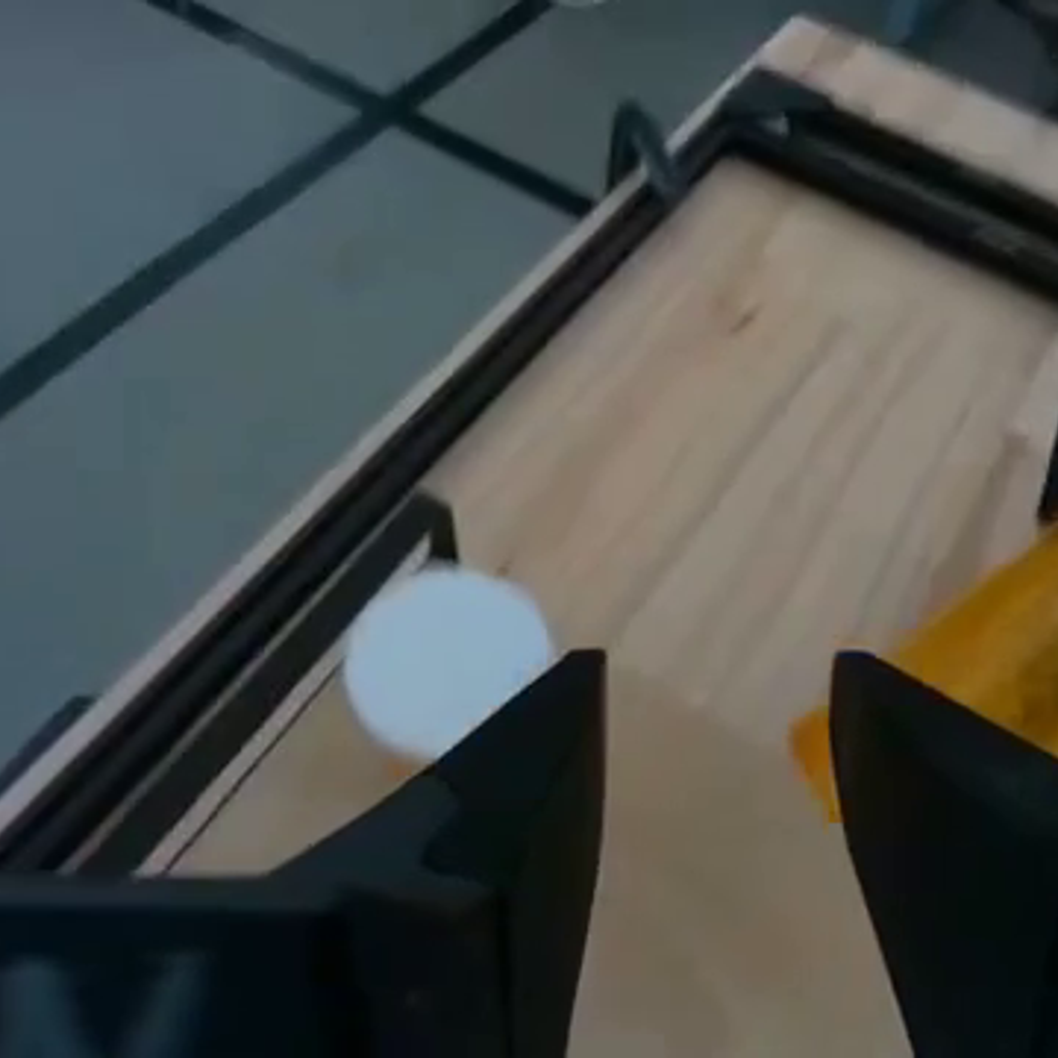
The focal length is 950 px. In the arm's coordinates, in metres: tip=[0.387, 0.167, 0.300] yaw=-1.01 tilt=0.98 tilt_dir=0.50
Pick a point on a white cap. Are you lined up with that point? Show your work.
White cap: pixel (448, 642)
Where the gripper would land if lowered straight down: (633, 984)
Gap right in the image ≈ -0.046 m
Gap up in the image ≈ 0.056 m
Image right, in the arm's axes = (cos(yaw), sin(yaw)) = (cos(-1.01), sin(-1.01)) = (0.532, -0.847)
Image up, in the arm's axes = (-sin(yaw), cos(yaw)) = (0.847, 0.532)
Move = gap right × image right + gap up × image up = -0.046 × (0.532, -0.847) + 0.056 × (0.847, 0.532) = (0.023, 0.069) m
Goal = tip + move = (0.387, 0.167) + (0.023, 0.069) = (0.410, 0.236) m
Length of the move = √(0.023² + 0.069²) = 0.073 m
Lined up (within 0.02 m)? 0.073 ≥ 0.02, so no
